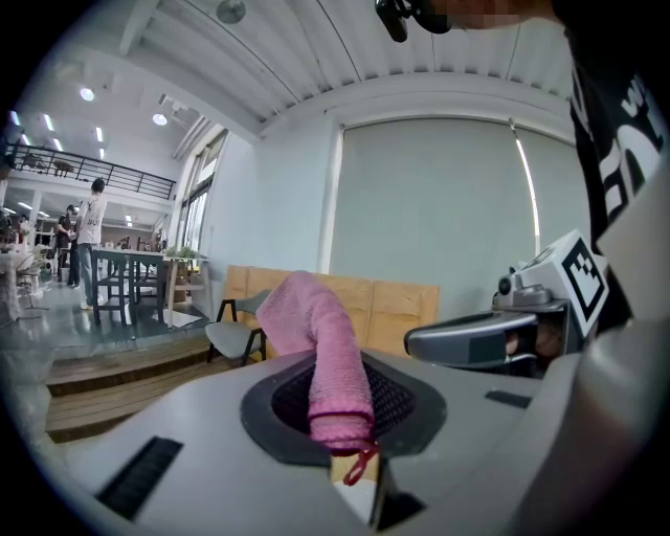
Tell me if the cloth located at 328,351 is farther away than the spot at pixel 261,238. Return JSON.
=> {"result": false}
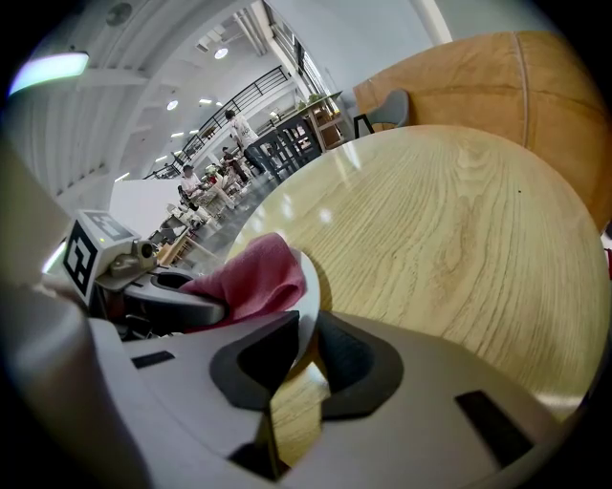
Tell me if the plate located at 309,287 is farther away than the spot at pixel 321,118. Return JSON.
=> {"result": false}
